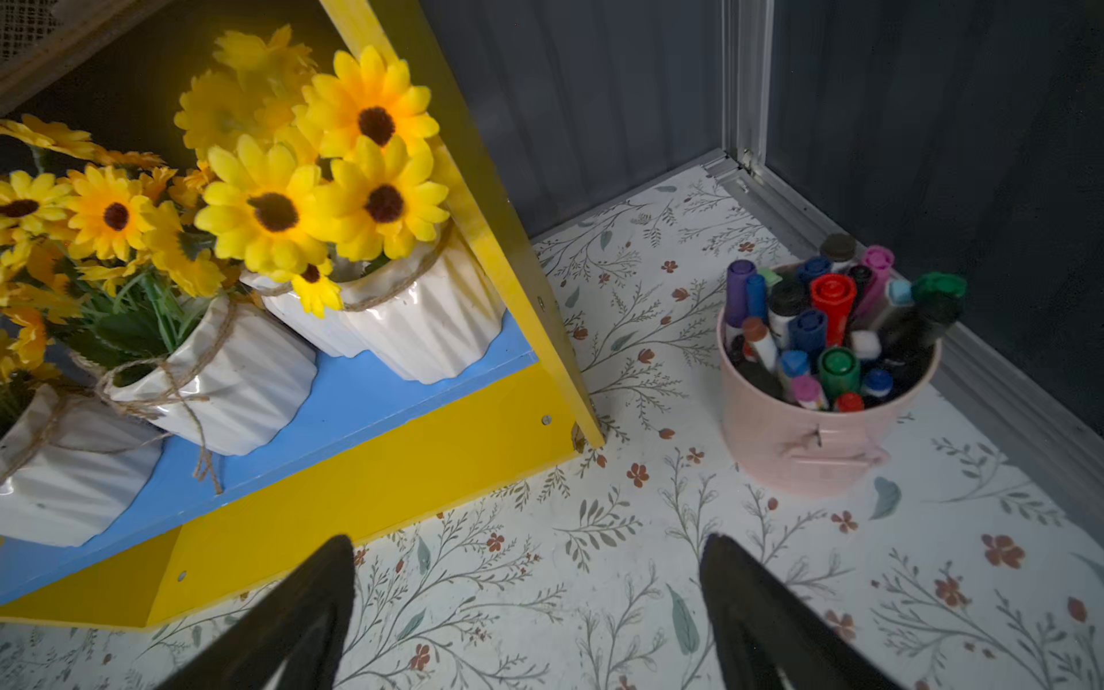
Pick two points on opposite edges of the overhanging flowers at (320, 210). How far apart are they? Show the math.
Actual span ≈ 12.4 cm
Opposite edges: (296, 45), (334, 306)
Span in pixels = √((334 − 296)² + (306 − 45)²) = 264 px
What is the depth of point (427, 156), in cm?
13.1
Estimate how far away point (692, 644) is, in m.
0.240
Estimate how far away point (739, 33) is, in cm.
43.2
